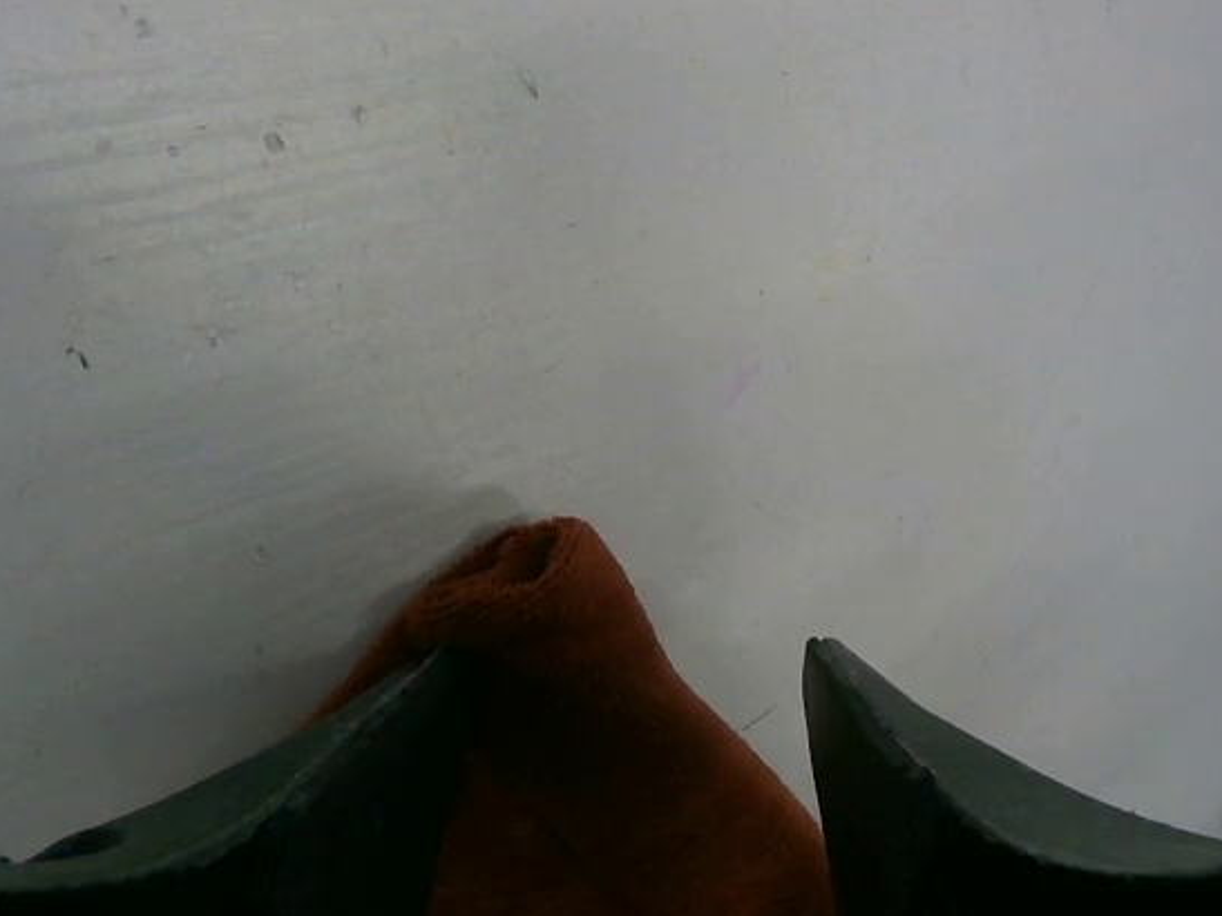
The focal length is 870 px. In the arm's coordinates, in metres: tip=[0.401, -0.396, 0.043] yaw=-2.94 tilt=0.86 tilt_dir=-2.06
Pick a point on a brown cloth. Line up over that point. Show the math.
Brown cloth: pixel (633, 876)
Spot straight below the gripper: (616, 638)
Error right in the picture ≈ 0.006 m
Error up in the picture ≈ -0.054 m
Picture right, in the arm's axes = (cos(yaw), sin(yaw)) = (cos(-2.94), sin(-2.94)) = (-0.980, -0.200)
Picture up, in the arm's axes = (-sin(yaw), cos(yaw)) = (0.200, -0.980)
Move = error right * picture right + error up * picture up = 0.006 * (-0.980, -0.200) + (-0.054) * (0.200, -0.980) = (-0.017, 0.052) m
Goal = tip + move = (0.401, -0.396) + (-0.017, 0.052) = (0.384, -0.344) m
Distance to move = sqrt((-0.017)^2 + 0.052^2) = 0.055 m
Lined up before the move (within 0.02 m)? 0.055 >= 0.02, so no
